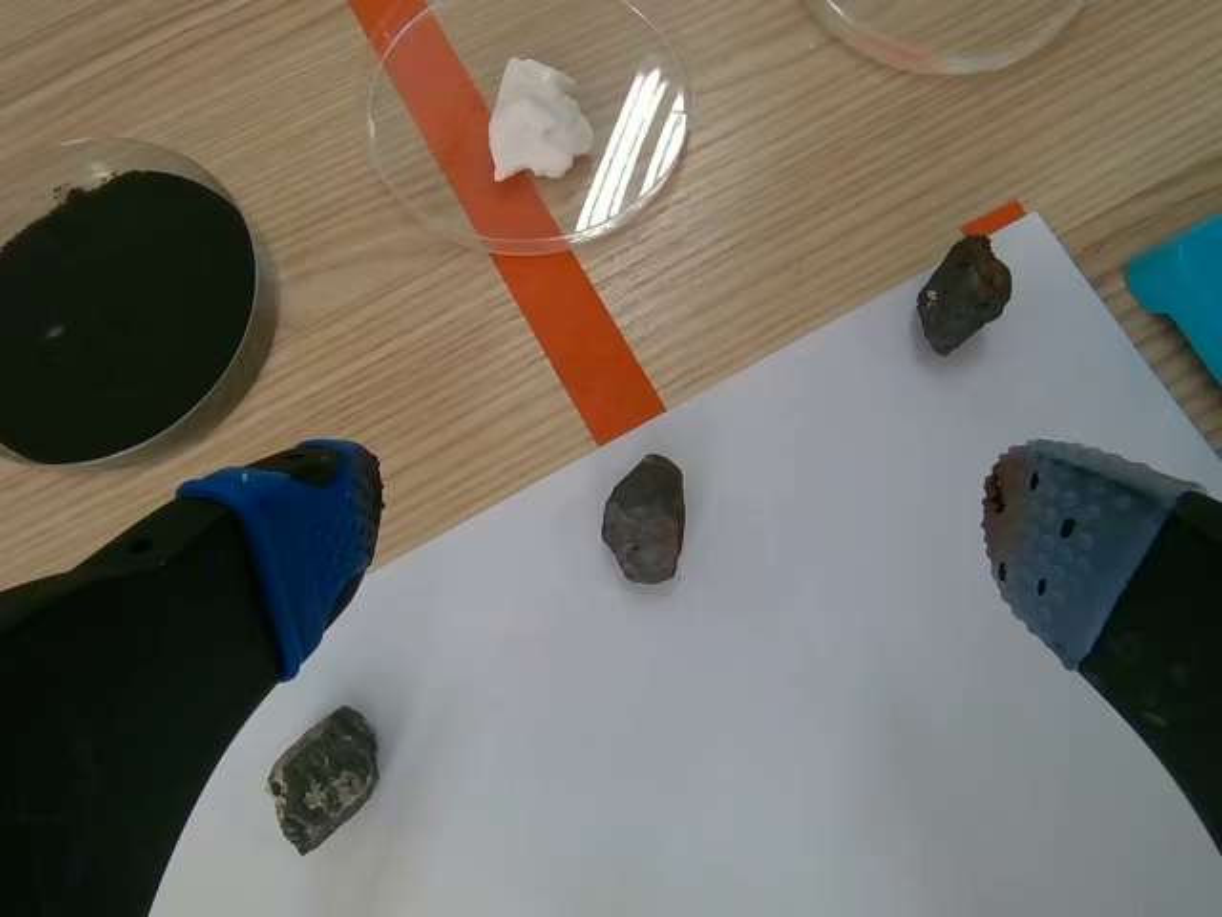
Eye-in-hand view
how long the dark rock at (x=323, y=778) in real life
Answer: roughly 0.028 meters
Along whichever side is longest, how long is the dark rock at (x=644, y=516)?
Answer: roughly 0.029 meters
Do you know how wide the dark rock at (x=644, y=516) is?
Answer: roughly 0.018 meters
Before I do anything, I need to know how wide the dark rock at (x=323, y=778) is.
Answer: roughly 0.019 meters
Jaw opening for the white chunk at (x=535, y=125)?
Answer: roughly 0.024 meters
